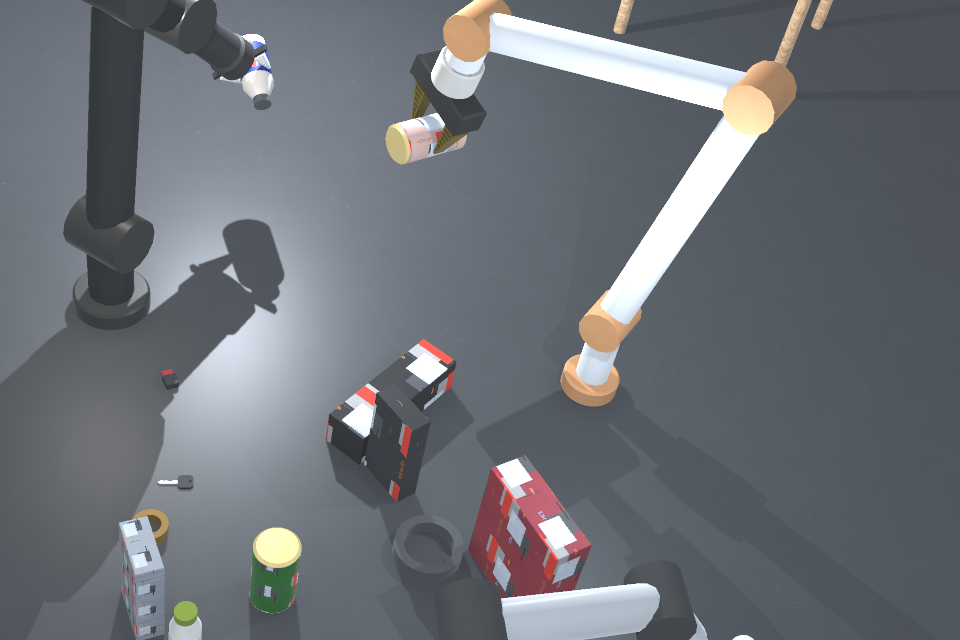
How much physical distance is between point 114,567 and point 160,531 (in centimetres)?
8.0

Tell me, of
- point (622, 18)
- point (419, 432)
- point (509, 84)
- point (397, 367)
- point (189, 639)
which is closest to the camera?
point (189, 639)

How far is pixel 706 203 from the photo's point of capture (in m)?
1.904

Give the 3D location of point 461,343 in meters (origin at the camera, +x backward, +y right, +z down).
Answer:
(-2.294, -0.032, 0.041)

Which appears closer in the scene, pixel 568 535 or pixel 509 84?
pixel 568 535

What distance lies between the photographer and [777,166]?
2.823 m

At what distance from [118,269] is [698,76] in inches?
37.39

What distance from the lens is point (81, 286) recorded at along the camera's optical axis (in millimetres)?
2189

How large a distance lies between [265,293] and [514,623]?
1.108 m

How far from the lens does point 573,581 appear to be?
72.57 inches

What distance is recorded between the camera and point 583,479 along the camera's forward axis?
6.977 ft

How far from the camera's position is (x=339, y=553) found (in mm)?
1949

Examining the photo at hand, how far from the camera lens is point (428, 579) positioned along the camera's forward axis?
6.344 feet

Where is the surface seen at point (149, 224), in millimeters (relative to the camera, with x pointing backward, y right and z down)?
(-2099, -527, -152)

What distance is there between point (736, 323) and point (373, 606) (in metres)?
0.933

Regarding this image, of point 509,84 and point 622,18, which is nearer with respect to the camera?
point 509,84

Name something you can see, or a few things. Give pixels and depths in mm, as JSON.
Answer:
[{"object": "plug", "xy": [170, 379], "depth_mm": 2111}, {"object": "key", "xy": [181, 482], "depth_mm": 1986}]

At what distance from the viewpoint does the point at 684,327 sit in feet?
7.937
